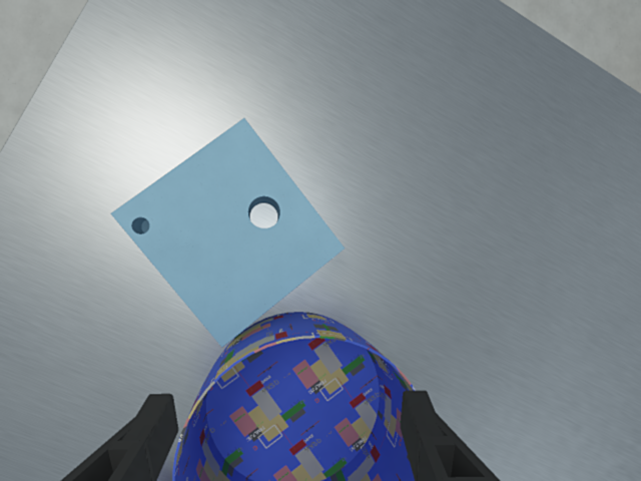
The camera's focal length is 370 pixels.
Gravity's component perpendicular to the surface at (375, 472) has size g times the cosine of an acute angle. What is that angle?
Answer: approx. 87 degrees
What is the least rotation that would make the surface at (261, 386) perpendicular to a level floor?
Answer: approx. 90 degrees
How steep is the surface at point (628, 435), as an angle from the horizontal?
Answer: approx. 0 degrees
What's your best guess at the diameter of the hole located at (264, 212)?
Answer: approx. 0.030 metres
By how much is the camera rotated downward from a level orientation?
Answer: approx. 81 degrees
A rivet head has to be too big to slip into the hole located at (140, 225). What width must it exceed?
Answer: approx. 0.015 metres
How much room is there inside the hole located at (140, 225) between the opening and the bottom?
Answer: approx. 0.028 metres
